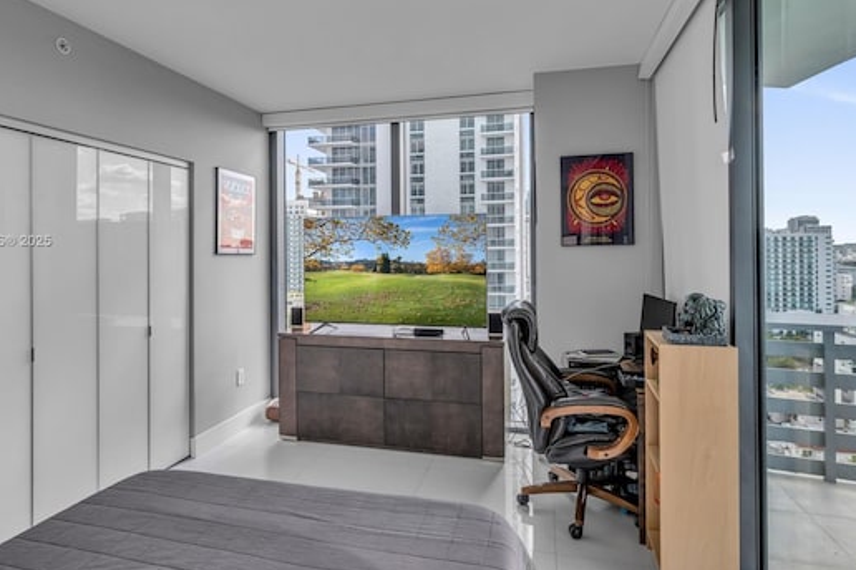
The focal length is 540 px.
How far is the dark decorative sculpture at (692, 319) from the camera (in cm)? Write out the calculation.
Endpoints: (662, 334), (727, 334)
Actual span ≈ 27.0 cm
Apparent span = 727 - 662 = 65 px
Distance from the camera = focal length · actual span / apparent span = 540 · 27.0 / 65 = 224.3 cm
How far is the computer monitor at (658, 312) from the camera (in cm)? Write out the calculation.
Endpoints: (649, 293), (649, 330)
Actual span ≈ 20.6 cm
Apparent span = 330 - 293 = 37 px
Distance from the camera = focal length · actual span / apparent span = 540 · 20.6 / 37 = 300.6 cm
